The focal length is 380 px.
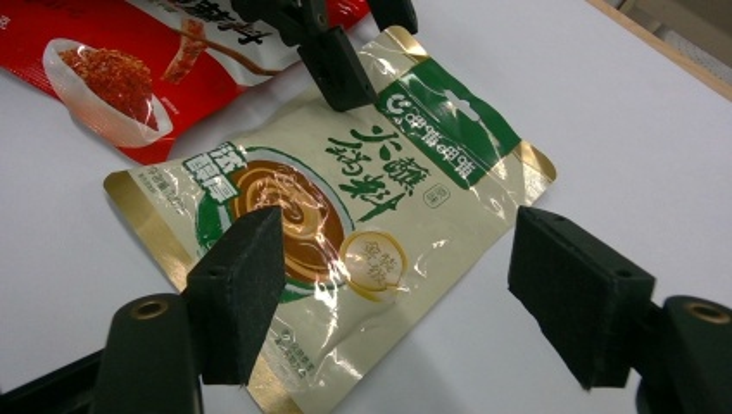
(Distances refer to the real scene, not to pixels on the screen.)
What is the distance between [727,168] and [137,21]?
0.376m

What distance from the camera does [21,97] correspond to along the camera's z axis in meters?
0.170

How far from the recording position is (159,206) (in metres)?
0.147

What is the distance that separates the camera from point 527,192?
192 mm

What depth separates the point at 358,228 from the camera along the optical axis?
15.5 centimetres

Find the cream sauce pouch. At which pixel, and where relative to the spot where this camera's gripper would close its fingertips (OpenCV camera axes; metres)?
(346,214), offset (-0.017, -0.003, 0.044)

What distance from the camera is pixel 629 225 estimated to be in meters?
0.205

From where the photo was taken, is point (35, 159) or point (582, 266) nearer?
point (582, 266)

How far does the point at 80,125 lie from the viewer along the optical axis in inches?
6.62

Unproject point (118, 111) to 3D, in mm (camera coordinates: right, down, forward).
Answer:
(-108, -42, 163)

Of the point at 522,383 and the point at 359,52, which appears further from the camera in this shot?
the point at 359,52

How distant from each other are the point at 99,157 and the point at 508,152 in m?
0.195

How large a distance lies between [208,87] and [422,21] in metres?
0.173

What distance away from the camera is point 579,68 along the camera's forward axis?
0.289 m

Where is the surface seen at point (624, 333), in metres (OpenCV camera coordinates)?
(0.047, 0.023, 0.068)

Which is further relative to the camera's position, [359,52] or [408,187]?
[359,52]

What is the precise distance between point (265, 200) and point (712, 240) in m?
0.247

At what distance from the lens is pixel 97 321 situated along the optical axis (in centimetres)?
12.7
